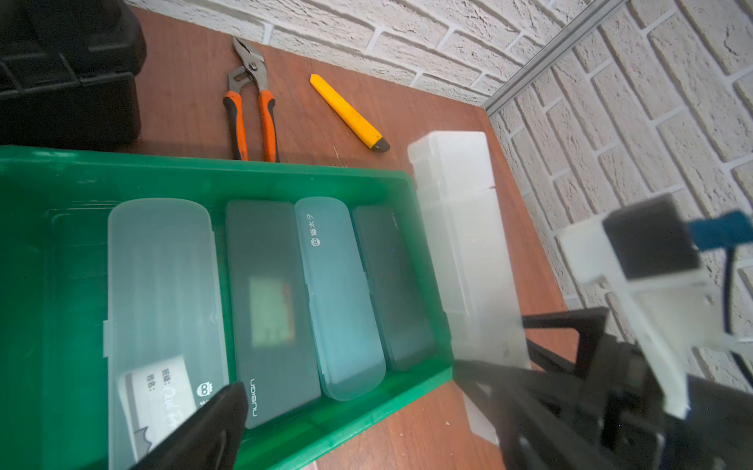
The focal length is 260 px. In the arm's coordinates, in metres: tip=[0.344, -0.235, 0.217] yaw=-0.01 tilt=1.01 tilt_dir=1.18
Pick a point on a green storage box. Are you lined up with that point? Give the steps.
Green storage box: at (61, 190)
Going straight down, the gripper lands at: (271, 380)
Gap right in the picture ≈ -0.174 m
Gap up in the picture ≈ 0.125 m
Picture right, in the arm's axes = (cos(yaw), sin(yaw)) = (cos(-0.01), sin(-0.01)) = (1.000, -0.010)
Picture up, in the arm's axes = (-sin(yaw), cos(yaw)) = (0.010, 1.000)
Move = gap right * picture right + gap up * picture up = -0.174 * (1.000, -0.010) + 0.125 * (0.010, 1.000) = (-0.173, 0.127) m
Goal = tip + move = (0.344, -0.235) + (-0.173, 0.127) = (0.171, -0.108) m
Length of the move = sqrt((-0.173)^2 + 0.127^2) = 0.215 m
Lined up (within 0.02 m)? 0.215 >= 0.02, so no
